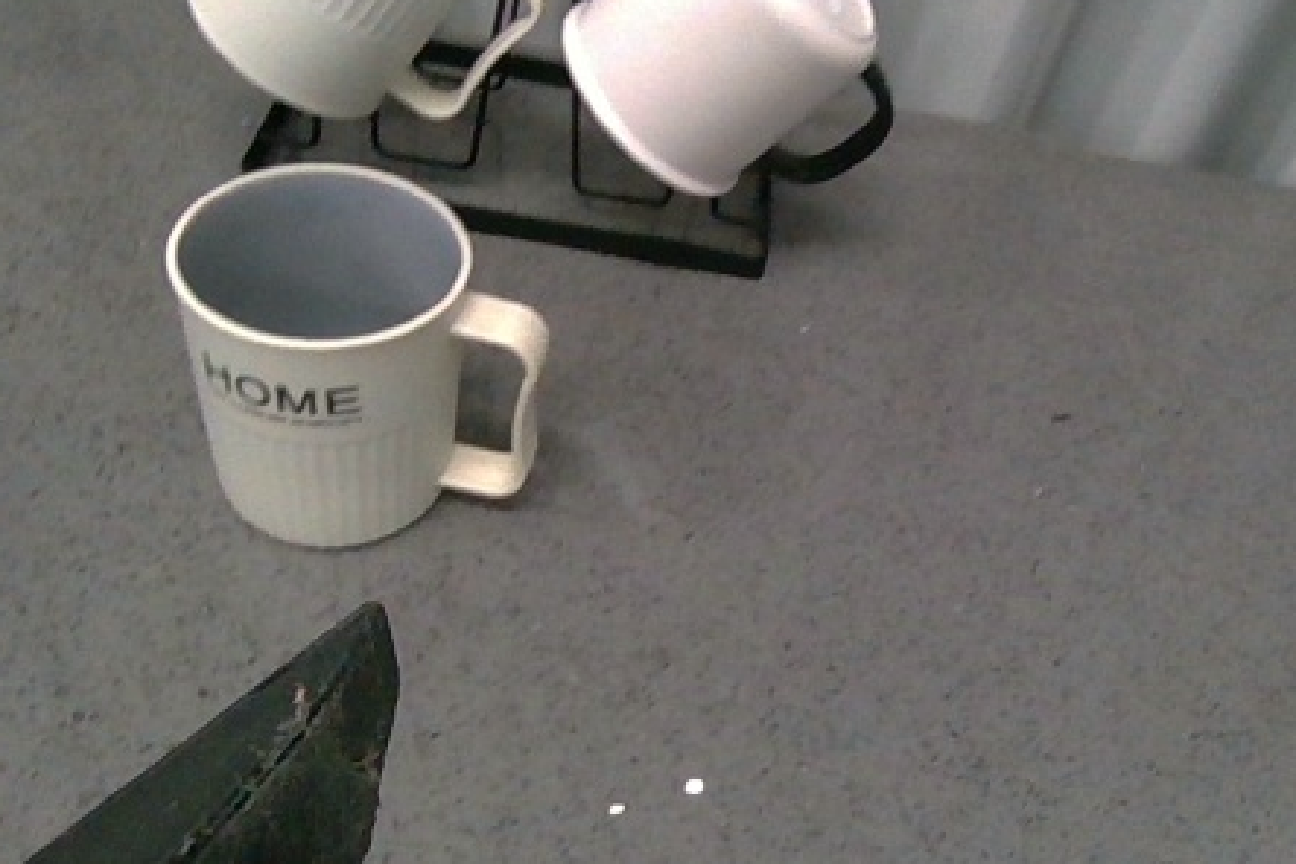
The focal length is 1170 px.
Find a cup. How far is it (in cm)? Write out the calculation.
Position in the image: (331, 313)
Opposite edges: (322, 165), (411, 519)
Size in pixels = sqrt((411 - 322)^2 + (519 - 165)^2) = 365 px
Actual size ≈ 11.5 cm
Depth = focal length * actual size / size in pixels = 1170 * 11.5 / 365 = 36.9 cm
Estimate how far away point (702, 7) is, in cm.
40.7
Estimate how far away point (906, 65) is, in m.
0.677
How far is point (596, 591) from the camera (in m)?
0.383
